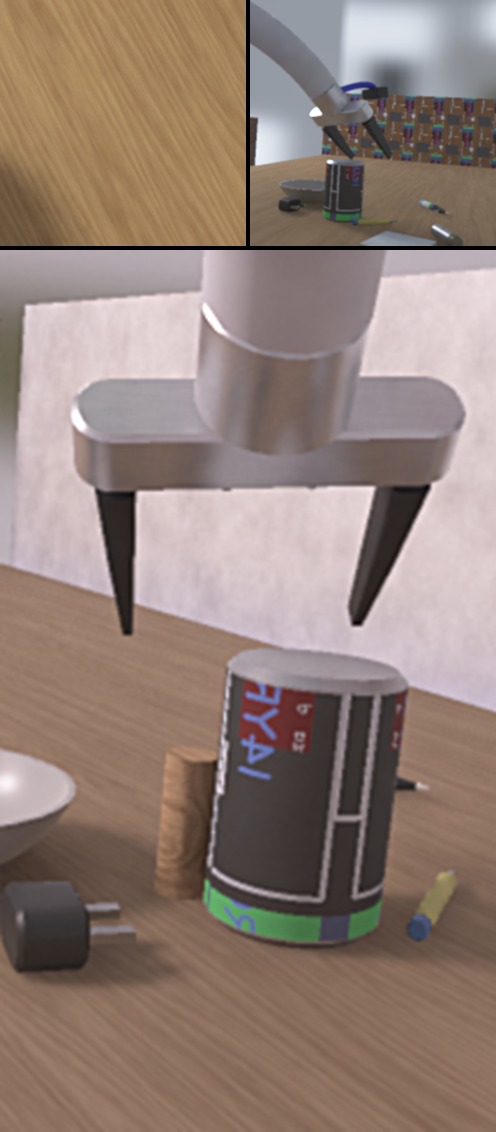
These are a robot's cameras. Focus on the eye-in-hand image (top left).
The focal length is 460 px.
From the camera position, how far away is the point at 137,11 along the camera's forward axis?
24.9cm

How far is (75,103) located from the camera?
9.48 inches

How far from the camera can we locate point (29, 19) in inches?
9.86

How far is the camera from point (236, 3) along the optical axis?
0.247 m

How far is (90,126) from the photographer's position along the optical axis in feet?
0.781

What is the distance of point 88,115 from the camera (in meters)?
0.239

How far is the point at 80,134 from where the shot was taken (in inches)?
9.36

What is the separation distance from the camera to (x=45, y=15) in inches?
9.86

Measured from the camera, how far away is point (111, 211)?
229mm
